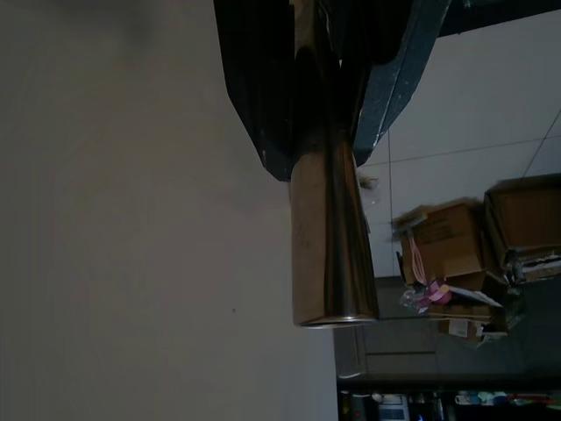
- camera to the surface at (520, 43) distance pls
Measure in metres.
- The surface at (520, 43) has a depth from the camera of 0.827m.
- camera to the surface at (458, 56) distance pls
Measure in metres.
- The surface at (458, 56) has a depth from the camera of 0.843m.
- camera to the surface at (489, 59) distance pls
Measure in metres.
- The surface at (489, 59) has a depth from the camera of 0.849m.
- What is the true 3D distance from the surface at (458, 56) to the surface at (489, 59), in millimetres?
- The estimated distance from the surface at (489, 59) to the surface at (458, 56) is 81mm.
